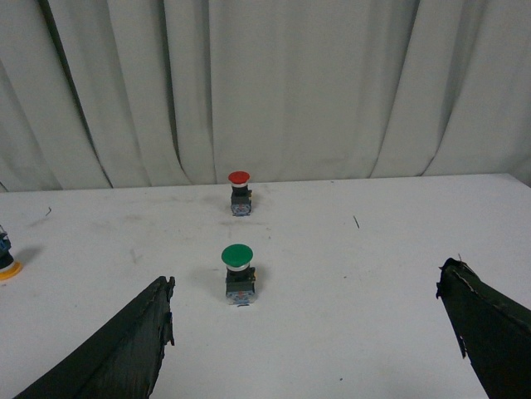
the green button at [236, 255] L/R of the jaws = left
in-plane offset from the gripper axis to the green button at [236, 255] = 44 mm to the left, then 185 mm down
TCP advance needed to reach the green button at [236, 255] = 239 mm
